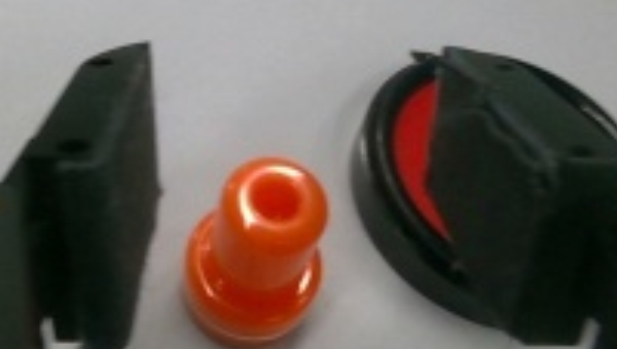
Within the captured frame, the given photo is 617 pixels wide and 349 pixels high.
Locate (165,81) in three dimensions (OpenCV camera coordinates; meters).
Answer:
(-0.035, -0.022, 0.160)

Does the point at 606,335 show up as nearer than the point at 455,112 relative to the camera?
Yes

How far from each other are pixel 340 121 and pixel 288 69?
0.020 metres

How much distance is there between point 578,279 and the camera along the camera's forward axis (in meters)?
0.088

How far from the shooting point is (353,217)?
151 mm

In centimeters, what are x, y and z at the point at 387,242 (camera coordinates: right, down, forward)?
(1.6, 1.4, 14.4)

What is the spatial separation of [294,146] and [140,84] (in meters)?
0.065

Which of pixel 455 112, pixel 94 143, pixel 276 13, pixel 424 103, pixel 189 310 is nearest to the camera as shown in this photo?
pixel 94 143

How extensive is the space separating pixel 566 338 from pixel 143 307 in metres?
0.076

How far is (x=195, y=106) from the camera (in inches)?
6.23

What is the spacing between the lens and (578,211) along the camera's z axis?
0.084m

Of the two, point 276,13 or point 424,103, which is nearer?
point 424,103

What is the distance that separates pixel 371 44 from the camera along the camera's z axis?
0.183 metres

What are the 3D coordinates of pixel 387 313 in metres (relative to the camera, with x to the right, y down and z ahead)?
(0.016, 0.029, 0.141)

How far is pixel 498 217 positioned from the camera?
0.095 metres

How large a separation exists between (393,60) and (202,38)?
5.1 cm

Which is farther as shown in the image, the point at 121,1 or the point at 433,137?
the point at 121,1

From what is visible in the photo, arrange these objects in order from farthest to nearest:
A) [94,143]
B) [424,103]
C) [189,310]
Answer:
1. [424,103]
2. [189,310]
3. [94,143]

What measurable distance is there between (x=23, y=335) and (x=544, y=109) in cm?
7.3

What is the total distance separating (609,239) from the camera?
0.278 ft

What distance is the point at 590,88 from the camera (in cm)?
19.3

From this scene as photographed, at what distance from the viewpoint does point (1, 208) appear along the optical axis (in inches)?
2.87
